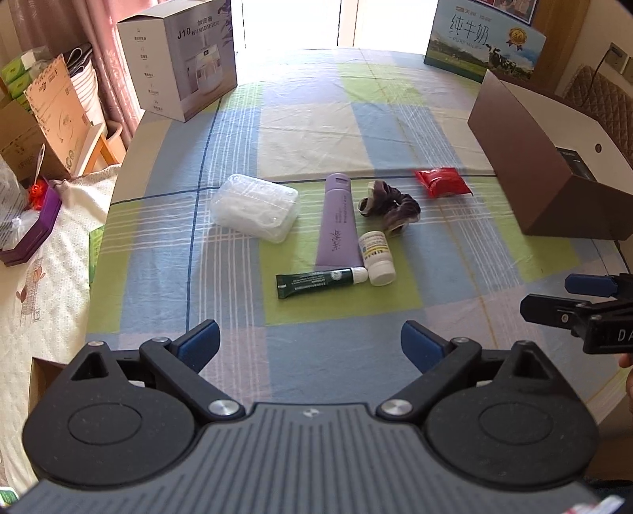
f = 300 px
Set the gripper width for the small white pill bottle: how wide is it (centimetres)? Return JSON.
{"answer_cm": 2.8}
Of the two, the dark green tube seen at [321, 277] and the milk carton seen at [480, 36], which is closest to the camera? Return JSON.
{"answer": "dark green tube"}
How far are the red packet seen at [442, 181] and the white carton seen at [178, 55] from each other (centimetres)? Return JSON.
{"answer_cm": 39.5}
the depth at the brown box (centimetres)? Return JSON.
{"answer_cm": 29.7}
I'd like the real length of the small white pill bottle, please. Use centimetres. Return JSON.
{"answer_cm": 5.4}
